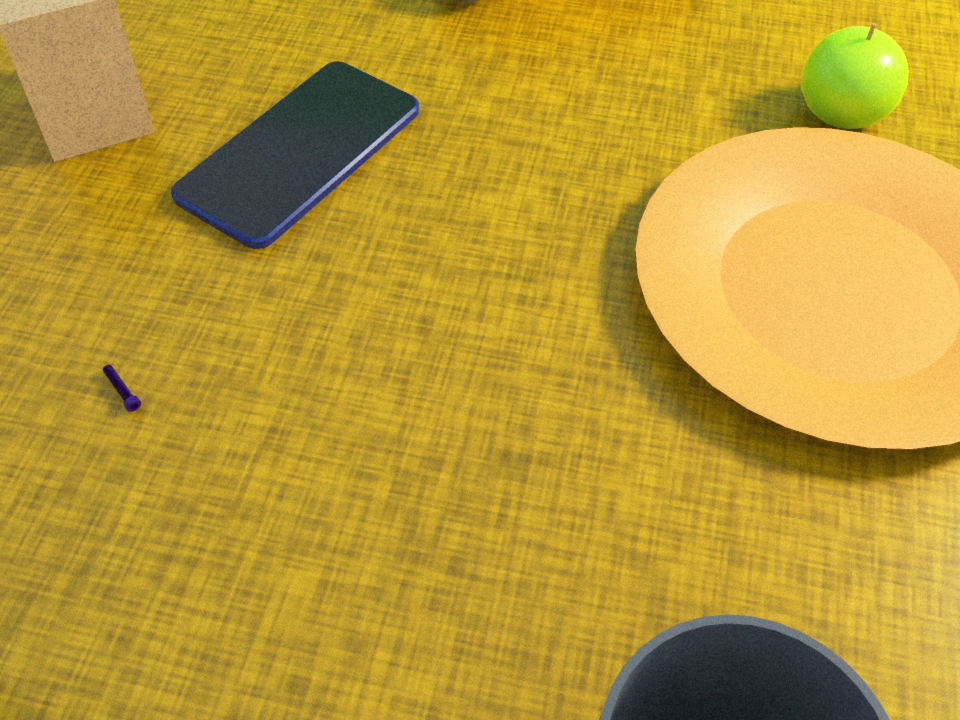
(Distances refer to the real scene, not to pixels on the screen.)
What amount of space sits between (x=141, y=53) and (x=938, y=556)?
0.546 m

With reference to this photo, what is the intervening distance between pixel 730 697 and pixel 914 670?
10.2cm

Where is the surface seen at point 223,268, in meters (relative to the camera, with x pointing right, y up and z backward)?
(-0.138, 0.049, -0.562)

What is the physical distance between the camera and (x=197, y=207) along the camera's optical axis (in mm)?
577

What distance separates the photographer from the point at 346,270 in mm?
562

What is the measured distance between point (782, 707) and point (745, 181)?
31.8cm

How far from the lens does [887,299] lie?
0.550 metres

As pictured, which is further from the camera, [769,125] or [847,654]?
[769,125]

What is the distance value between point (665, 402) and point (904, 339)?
0.430 ft

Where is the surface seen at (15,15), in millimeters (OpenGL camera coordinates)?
(-238, 177, -536)

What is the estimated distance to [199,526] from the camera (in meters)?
0.470

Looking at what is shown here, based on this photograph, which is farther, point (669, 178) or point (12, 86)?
point (12, 86)

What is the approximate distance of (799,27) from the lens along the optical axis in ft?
2.281

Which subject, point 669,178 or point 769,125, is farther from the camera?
point 769,125

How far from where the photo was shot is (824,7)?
70.9cm

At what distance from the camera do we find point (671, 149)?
2.042ft

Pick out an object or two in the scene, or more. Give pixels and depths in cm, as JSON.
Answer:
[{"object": "phone", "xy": [294, 154], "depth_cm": 60.3}]

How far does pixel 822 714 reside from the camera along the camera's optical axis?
1.149 ft
